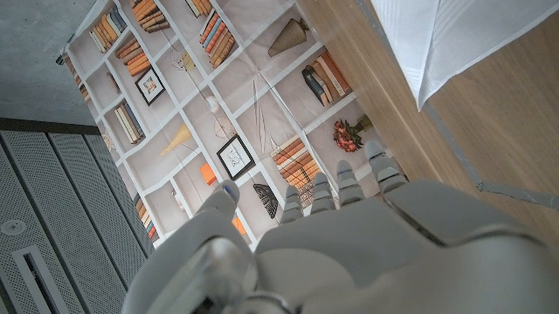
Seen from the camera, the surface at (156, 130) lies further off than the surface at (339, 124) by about 14.3 centimeters.
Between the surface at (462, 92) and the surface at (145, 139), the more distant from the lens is the surface at (145, 139).
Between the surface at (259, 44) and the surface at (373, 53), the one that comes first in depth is the surface at (373, 53).
